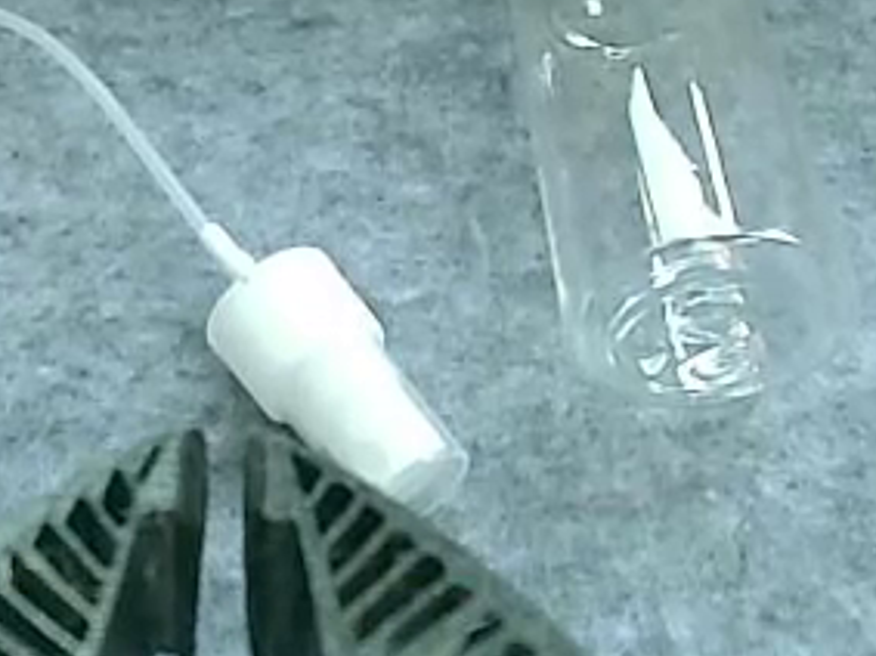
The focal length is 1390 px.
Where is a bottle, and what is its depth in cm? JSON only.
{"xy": [701, 289], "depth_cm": 23.1}
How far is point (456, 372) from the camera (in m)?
0.222
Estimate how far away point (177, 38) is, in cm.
27.4
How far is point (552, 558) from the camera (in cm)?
20.1
